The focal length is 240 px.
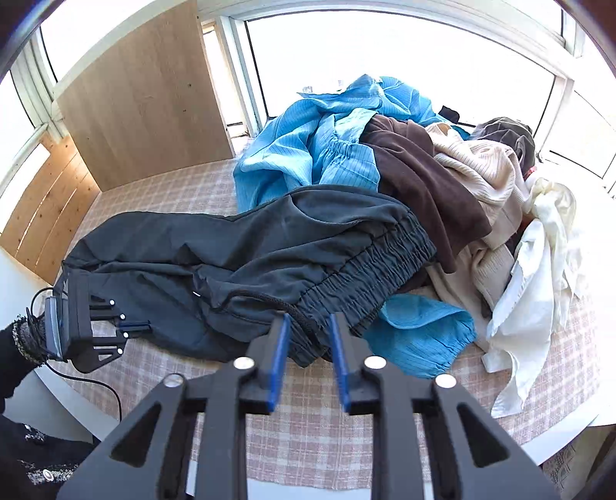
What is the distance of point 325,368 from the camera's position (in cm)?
23.0

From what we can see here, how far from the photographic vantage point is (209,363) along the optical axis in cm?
24.6

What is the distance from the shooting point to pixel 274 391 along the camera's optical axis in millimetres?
66

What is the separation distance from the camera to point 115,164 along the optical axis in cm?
38.0

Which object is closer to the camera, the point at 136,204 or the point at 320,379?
the point at 320,379

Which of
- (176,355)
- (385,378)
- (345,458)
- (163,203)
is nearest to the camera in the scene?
(385,378)

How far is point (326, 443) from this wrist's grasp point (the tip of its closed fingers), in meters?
0.167

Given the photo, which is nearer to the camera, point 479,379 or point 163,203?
point 479,379

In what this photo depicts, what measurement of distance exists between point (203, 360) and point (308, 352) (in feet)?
0.528

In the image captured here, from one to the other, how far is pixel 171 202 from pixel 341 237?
382 mm

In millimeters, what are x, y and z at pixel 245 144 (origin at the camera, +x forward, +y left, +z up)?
(437, 130, 233)

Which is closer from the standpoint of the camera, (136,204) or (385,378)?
(385,378)

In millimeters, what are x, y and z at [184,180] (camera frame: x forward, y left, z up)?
(431, 258, 159)

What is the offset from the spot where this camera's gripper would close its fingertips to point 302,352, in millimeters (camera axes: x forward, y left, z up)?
(32, 5, -33)

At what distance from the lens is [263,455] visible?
0.185 meters

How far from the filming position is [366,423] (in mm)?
192

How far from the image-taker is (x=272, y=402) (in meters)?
0.062

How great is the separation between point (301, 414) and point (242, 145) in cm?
47.0

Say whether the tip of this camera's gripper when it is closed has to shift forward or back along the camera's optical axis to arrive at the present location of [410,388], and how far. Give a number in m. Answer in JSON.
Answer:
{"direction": "back", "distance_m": 0.067}

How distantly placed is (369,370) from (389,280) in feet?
0.391

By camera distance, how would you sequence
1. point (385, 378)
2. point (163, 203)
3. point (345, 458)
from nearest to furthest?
1. point (385, 378)
2. point (345, 458)
3. point (163, 203)

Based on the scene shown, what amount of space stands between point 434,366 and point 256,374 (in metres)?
0.202

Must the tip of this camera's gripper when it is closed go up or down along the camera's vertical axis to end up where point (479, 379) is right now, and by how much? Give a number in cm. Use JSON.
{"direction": "down", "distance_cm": 10.6}

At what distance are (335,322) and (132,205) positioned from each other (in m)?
0.544

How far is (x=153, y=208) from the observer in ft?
1.331

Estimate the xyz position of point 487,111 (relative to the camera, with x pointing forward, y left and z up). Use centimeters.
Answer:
(36.8, -43.6, 35.5)

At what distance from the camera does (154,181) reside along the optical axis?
1.467ft
